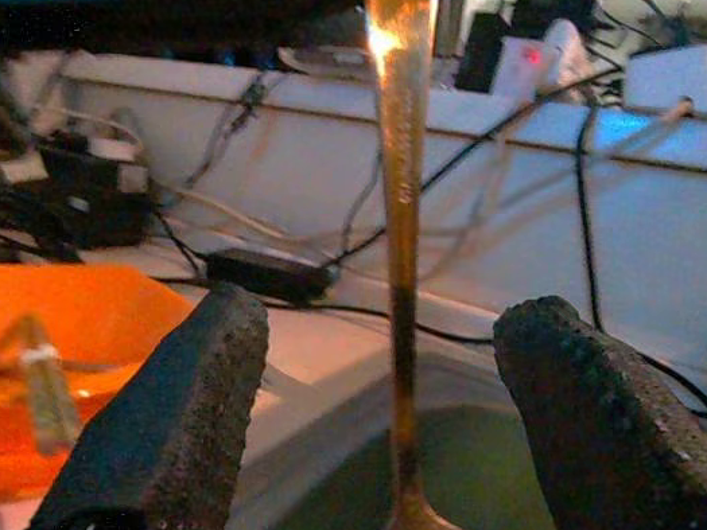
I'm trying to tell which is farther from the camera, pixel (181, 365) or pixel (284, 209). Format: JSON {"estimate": "pixel (284, 209)"}
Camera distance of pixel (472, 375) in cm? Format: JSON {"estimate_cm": 45}
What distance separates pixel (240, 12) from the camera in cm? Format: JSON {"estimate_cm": 9}
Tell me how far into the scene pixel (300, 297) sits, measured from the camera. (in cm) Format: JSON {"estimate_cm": 56}
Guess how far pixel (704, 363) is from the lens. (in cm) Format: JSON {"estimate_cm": 43}
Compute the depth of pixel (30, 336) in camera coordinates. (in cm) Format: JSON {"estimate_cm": 32}
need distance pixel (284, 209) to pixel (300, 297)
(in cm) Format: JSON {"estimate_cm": 11}
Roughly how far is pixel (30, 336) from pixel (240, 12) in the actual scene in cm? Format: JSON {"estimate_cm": 30}
